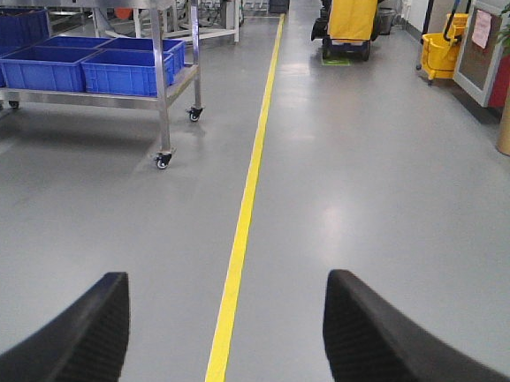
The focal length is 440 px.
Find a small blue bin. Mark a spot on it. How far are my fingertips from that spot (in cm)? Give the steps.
Where the fingertips would meet: at (226, 301), depth ≈ 12.0 cm
Small blue bin: at (35, 67), depth ≈ 235.8 cm
Forward = object depth - fingertip depth = 235.8 - 12.0 = 223.8 cm
Right of the fingertips ≈ -102.3 cm
Down from the fingertips ≈ -70.5 cm
Distance = sqrt(forward^2 + right^2 + down^2) = sqrt(223.8^2 + (-102.3)^2 + (-70.5)^2) = 256.0 cm
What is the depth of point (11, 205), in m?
2.12
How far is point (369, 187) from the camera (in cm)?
228.5
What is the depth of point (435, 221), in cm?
201.6
